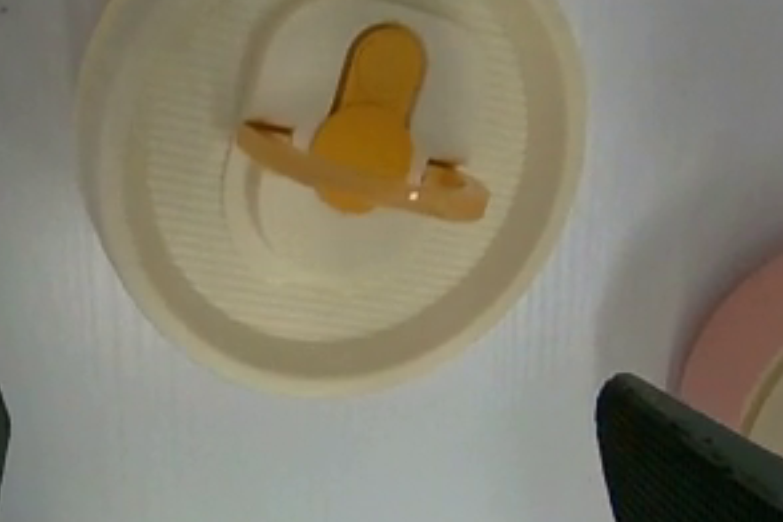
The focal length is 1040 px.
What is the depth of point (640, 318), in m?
0.338
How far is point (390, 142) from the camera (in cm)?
22.7
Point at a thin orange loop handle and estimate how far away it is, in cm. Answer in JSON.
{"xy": [446, 195], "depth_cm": 23.3}
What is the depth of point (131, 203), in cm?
21.9
